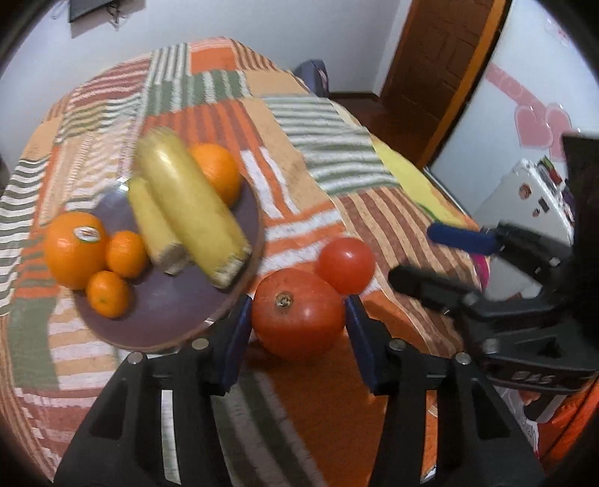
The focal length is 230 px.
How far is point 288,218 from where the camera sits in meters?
0.208

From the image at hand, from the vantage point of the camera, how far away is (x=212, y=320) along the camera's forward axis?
129 mm

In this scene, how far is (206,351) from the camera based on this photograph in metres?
0.069

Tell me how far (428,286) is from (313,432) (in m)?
0.103

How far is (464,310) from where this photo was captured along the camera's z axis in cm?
7.9

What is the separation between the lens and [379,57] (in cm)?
147.1

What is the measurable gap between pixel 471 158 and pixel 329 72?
4.055 feet

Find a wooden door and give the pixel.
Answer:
[437, 60]

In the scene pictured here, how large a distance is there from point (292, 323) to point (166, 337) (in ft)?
0.295

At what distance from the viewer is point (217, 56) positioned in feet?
1.319

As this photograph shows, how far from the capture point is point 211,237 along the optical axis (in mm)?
125

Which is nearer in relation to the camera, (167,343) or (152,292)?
(167,343)

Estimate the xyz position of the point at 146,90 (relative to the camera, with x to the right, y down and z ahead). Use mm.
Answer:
(-315, -308, 315)

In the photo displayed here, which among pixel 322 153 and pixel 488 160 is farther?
pixel 488 160

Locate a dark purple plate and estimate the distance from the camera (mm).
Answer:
[164, 310], 141 mm

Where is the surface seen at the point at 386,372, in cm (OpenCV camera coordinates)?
(2.8, 4.3, 6.3)

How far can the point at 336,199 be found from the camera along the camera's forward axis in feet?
0.731

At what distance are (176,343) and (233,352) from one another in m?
0.069

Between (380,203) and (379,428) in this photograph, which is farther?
(380,203)
